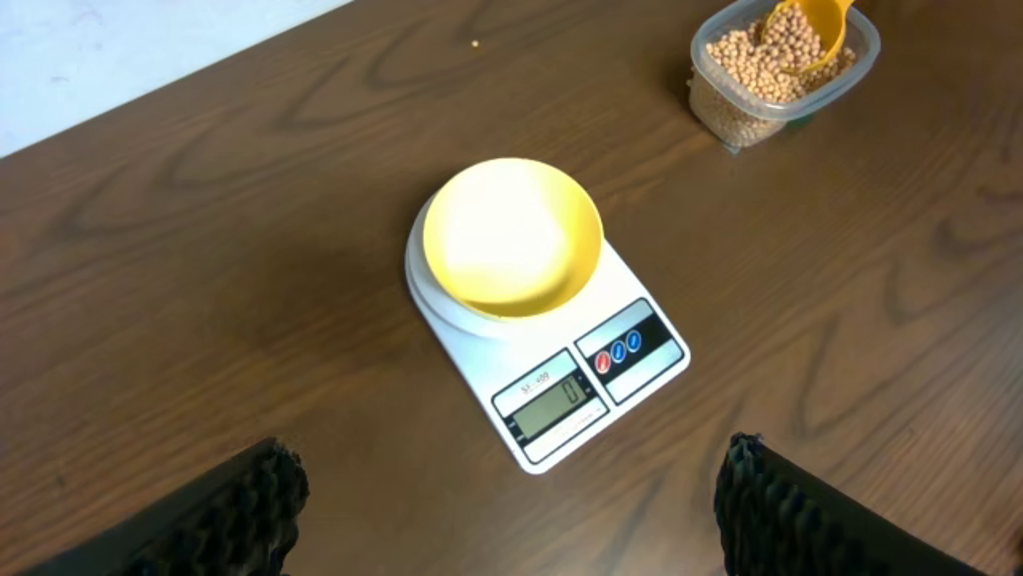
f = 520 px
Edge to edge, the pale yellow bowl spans 11.9 cm.
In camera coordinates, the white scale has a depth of 37.6 cm.
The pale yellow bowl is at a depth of 39.4 cm.
